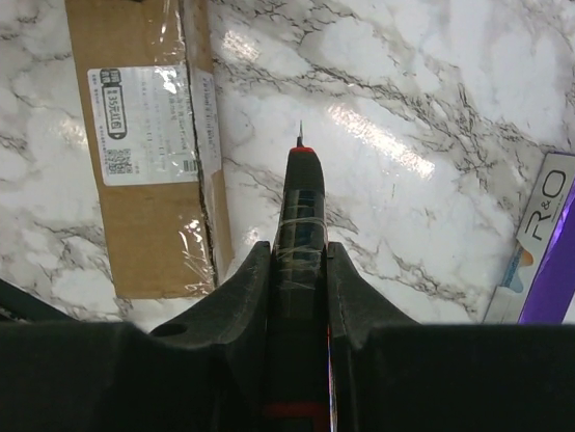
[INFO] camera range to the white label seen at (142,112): 264 millimetres
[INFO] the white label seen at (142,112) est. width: 62 millimetres
